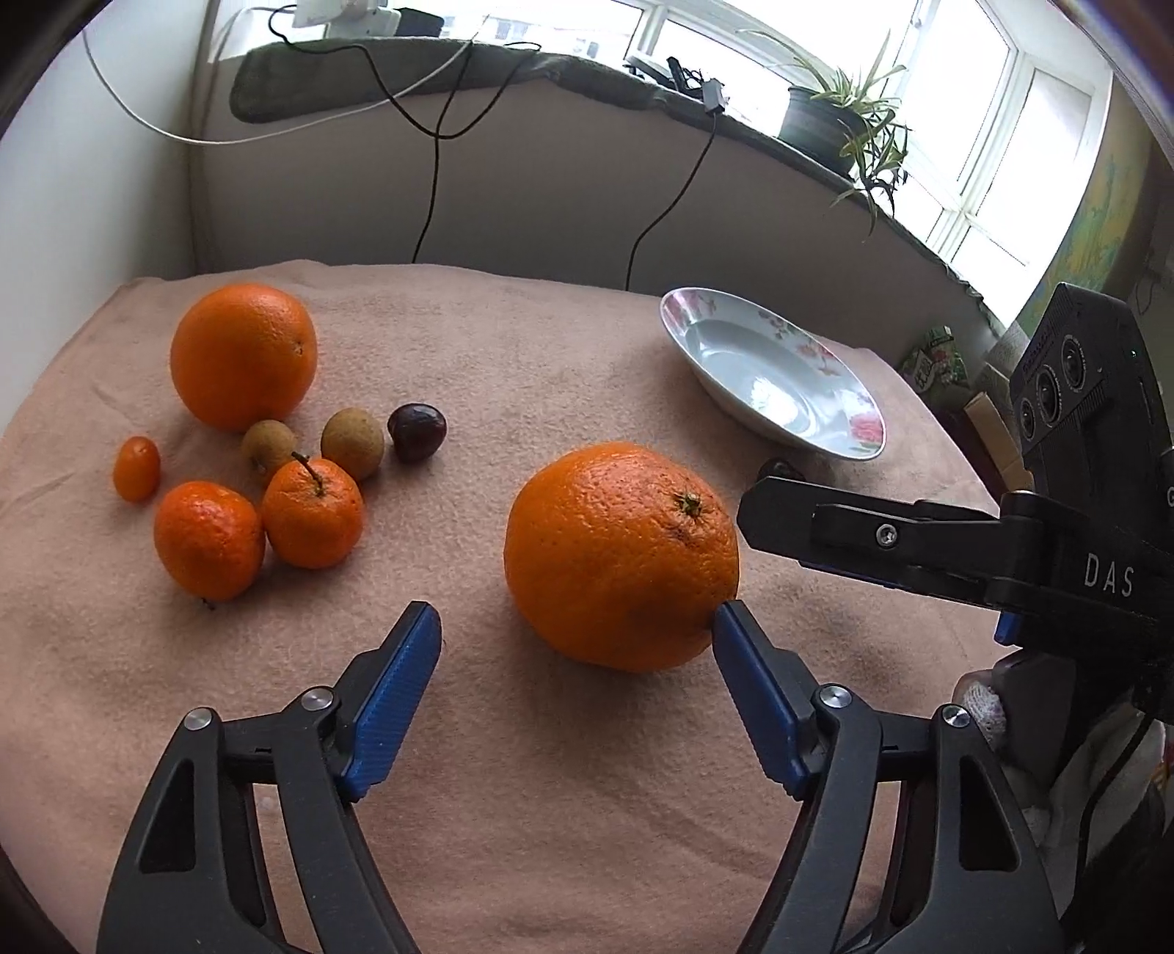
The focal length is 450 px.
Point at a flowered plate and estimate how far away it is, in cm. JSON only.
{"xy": [776, 379], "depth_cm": 31.2}
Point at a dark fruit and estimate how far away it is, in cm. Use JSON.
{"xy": [417, 428], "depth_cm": 16.9}
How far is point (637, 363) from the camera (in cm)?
27.2
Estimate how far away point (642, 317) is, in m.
0.32
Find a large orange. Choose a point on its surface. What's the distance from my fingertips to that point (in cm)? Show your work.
Where the fingertips would meet: pixel (577, 605), depth ~ 13.1 cm
Large orange: pixel (621, 548), depth ~ 11.0 cm
Ahead = object depth - fingertip depth = 11.0 - 13.1 = -2.1 cm
Right of the fingertips ~ 1.1 cm
Down from the fingertips ~ -2.0 cm
Distance = sqrt(ahead**2 + right**2 + down**2) = sqrt((-2.1)**2 + 1.1**2 + (-2.0)**2) = 3.1 cm
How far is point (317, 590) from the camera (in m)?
0.13
